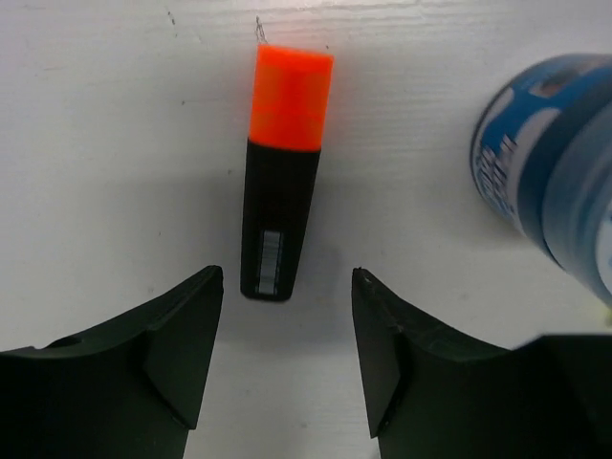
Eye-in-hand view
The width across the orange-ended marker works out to 2.5 cm.
